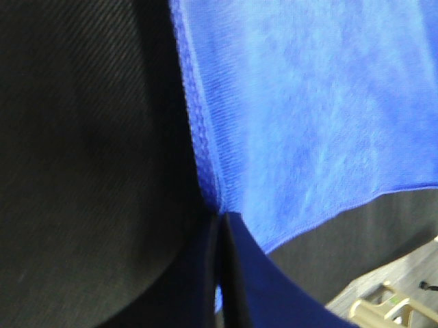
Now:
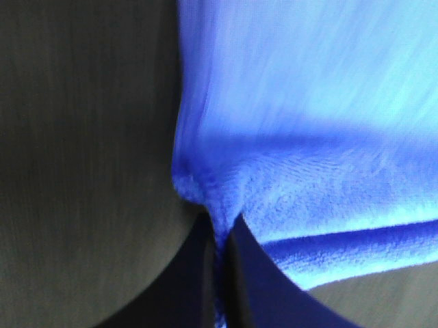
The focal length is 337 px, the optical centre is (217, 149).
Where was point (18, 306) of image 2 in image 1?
out of view
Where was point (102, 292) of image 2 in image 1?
out of view
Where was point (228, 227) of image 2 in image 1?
on the gripper
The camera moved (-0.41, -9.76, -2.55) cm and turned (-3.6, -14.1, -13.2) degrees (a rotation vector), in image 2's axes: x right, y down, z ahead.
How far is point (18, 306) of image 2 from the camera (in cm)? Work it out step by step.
In image 1: out of view, so can't triangulate
Depth ≈ 13.2 cm
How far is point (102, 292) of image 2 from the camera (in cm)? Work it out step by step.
In image 1: out of view, so can't triangulate
Depth ≈ 14.3 cm
